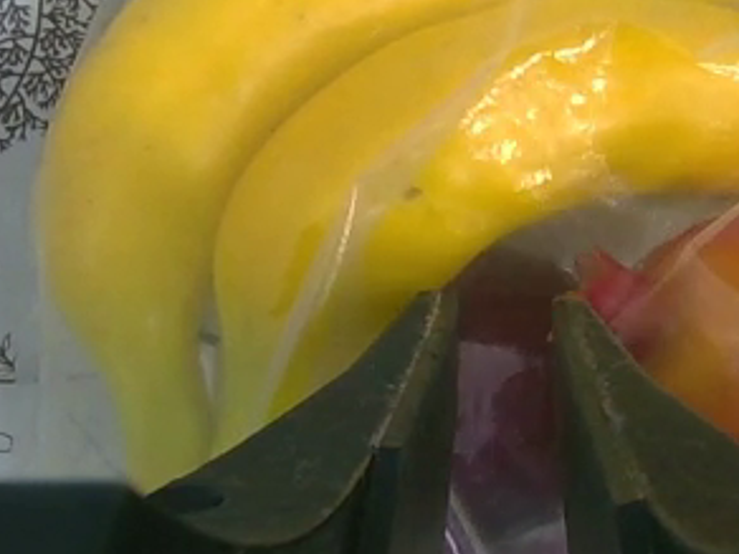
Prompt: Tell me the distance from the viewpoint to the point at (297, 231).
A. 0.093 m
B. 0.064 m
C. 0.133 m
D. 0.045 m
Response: C. 0.133 m

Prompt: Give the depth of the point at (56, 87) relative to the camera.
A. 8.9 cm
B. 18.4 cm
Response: B. 18.4 cm

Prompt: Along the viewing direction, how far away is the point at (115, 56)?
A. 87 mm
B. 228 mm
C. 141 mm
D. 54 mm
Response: C. 141 mm

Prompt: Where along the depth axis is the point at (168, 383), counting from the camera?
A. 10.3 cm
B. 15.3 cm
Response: B. 15.3 cm

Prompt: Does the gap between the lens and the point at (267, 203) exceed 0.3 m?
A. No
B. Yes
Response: A. No

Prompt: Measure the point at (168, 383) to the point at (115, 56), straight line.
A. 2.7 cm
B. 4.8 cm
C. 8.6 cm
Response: B. 4.8 cm

